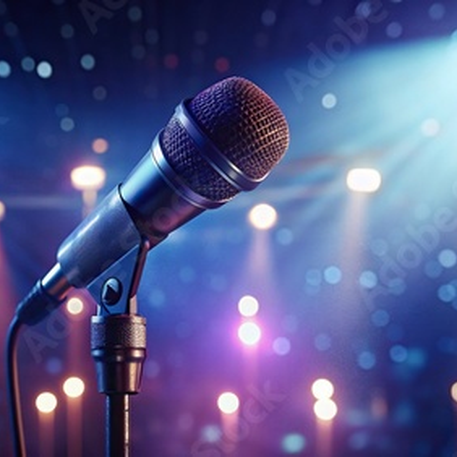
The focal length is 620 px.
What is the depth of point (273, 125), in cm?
32.2
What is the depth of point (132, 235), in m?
0.339
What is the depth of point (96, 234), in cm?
35.6
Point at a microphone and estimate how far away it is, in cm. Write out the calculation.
Position in the image: (169, 183)
Endpoints: (17, 316), (269, 99)
Span in pixels = sqrt((269 - 17)^2 + (316 - 99)^2) = 333 px
True span: about 17.6 cm
Distance = focal length * true span / span in pixels = 620 * 17.6 / 333 = 32.8 cm
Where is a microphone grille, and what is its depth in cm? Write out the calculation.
Position in the image: (230, 135)
Endpoints: (177, 172), (274, 102)
Span in pixels = sqrt((274 - 177)^2 + (172 - 102)^2) = 120 px
True span: about 6.2 cm
Distance = focal length * true span / span in pixels = 620 * 6.2 / 120 = 32.0 cm
